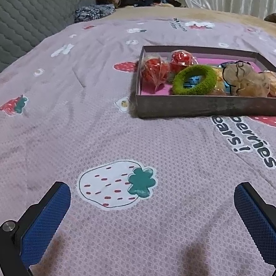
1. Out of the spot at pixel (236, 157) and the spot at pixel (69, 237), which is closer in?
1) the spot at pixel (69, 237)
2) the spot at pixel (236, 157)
1
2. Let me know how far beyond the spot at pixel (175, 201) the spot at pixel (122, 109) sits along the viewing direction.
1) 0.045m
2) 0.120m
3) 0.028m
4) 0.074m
2
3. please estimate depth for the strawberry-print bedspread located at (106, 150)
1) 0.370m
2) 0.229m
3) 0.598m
2
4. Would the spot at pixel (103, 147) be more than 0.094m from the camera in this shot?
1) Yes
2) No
1
